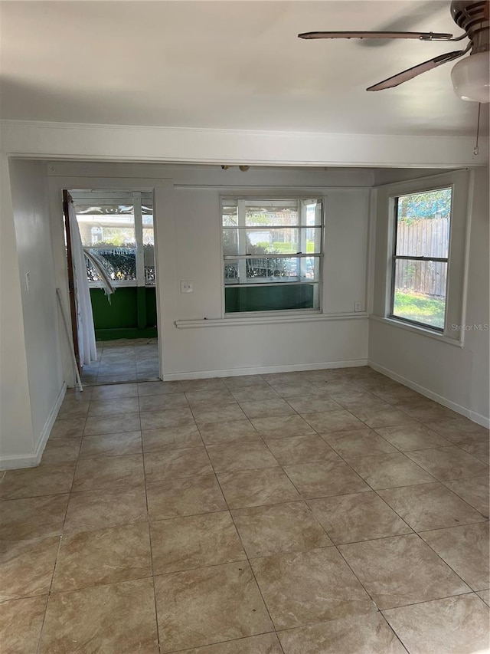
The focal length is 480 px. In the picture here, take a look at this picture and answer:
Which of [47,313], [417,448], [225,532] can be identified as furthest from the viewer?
[47,313]

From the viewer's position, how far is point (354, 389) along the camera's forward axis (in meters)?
4.98

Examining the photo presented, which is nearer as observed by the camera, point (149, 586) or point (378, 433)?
point (149, 586)

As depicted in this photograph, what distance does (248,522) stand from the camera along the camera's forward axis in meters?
2.67

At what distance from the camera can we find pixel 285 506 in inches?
111

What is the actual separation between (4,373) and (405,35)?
3.00 metres

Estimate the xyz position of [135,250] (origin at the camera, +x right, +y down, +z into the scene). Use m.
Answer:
(-1.75, -1.23, 7.63)

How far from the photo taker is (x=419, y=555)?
2.38 metres

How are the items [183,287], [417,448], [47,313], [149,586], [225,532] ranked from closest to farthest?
1. [149,586]
2. [225,532]
3. [417,448]
4. [47,313]
5. [183,287]

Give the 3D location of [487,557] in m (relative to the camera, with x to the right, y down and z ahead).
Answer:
(1.19, 1.14, 2.35)

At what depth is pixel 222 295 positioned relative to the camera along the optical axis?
17.6 feet

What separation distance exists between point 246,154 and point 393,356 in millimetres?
2955

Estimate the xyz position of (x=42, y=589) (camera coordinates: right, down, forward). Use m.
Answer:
(-0.92, 1.19, 2.17)

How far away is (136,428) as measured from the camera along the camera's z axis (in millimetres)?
4031

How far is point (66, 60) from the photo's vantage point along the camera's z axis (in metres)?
1.99

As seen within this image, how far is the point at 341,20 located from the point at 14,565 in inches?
109

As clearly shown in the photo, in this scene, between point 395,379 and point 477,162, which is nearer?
point 477,162

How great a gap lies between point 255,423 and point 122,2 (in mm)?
3226

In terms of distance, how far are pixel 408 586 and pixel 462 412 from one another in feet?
7.80

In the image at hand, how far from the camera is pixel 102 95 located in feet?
8.09

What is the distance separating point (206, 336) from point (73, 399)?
1.54 m

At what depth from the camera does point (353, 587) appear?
7.13ft

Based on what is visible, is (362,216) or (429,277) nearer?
(429,277)
